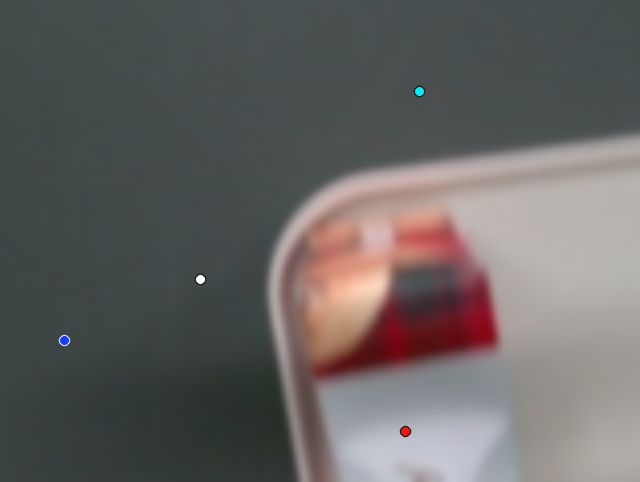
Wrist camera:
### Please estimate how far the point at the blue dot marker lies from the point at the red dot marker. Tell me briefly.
Around 13.6 centimetres.

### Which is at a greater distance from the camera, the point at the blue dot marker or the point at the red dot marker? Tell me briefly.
The point at the blue dot marker, by depth.

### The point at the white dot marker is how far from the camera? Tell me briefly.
Depth: 26.7 centimetres.

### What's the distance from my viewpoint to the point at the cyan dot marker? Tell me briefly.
25.1 centimetres, roughly.

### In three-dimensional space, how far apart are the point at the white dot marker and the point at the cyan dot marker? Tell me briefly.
Just about 8.5 centimetres.

